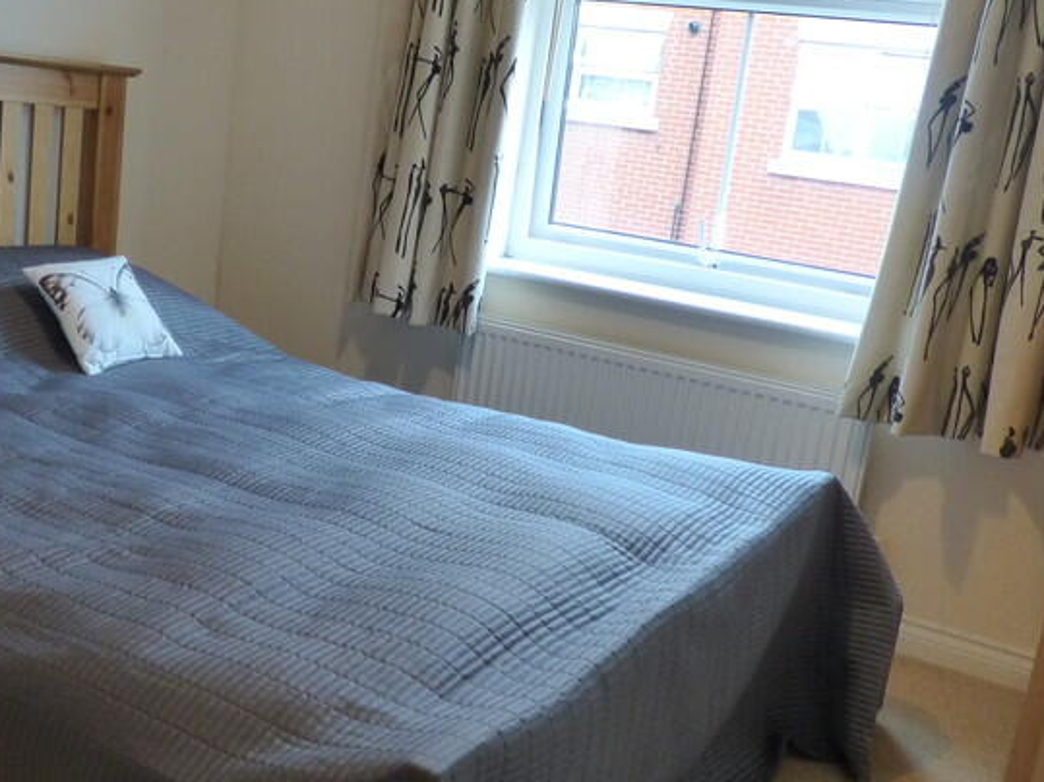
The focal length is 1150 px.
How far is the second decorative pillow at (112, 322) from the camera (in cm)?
268.4
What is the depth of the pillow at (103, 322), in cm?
268.4
